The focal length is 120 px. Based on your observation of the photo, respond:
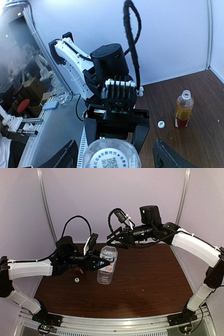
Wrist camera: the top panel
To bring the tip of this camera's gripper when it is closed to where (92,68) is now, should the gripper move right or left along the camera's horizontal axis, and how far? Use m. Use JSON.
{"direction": "left", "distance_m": 0.057}

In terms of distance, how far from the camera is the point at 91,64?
1.026ft

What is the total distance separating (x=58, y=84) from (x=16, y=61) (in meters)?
2.781

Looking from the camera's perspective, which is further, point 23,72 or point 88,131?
point 23,72

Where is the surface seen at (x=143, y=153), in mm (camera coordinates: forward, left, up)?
(400, -119, -273)

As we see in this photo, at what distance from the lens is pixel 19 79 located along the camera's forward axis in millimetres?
2455

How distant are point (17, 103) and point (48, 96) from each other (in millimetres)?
1209

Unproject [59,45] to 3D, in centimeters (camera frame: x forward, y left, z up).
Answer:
(35.1, 18.0, 12.5)

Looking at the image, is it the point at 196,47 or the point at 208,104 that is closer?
the point at 208,104

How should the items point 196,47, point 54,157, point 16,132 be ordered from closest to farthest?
point 54,157 < point 196,47 < point 16,132

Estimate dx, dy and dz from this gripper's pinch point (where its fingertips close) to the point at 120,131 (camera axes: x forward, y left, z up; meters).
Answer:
(0.095, -0.010, -0.026)

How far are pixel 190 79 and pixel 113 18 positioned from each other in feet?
1.815

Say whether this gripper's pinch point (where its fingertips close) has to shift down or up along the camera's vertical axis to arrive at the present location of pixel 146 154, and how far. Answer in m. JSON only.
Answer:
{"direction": "down", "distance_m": 0.220}

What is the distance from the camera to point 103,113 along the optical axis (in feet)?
0.595

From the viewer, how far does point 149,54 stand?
63.7 cm

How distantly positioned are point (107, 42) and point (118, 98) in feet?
1.790

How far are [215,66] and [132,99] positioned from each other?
80.0 centimetres

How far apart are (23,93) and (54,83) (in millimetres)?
1713

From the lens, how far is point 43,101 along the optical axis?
5.429ft

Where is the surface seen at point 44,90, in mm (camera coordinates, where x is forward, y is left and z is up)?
(2699, 1785, -184)

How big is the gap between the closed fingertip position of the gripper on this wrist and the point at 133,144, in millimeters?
64

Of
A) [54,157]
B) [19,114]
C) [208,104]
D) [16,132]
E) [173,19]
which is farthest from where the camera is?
[19,114]

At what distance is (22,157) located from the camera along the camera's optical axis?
504mm

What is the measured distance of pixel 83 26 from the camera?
55.4 centimetres

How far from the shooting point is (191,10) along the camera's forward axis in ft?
1.520

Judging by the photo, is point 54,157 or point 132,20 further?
point 132,20

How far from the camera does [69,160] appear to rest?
0.072 metres
